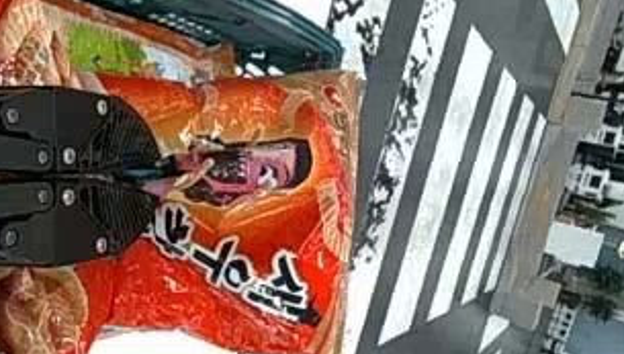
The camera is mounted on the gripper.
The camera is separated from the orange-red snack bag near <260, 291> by 24.6 cm.
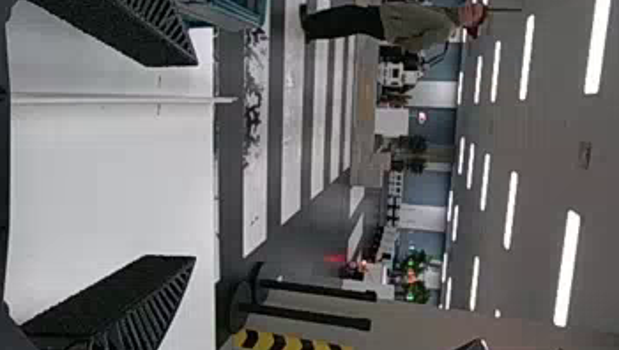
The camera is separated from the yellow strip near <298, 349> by 248.0 cm.
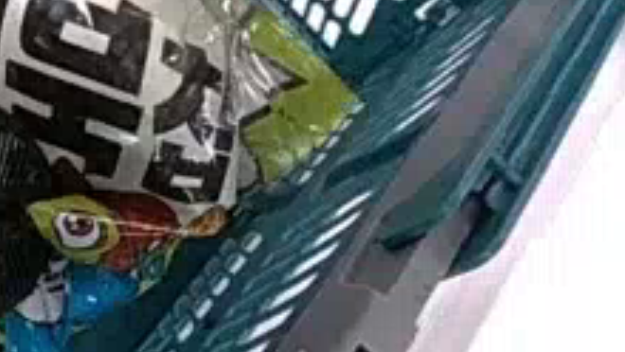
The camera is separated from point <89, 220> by 20.7 cm.
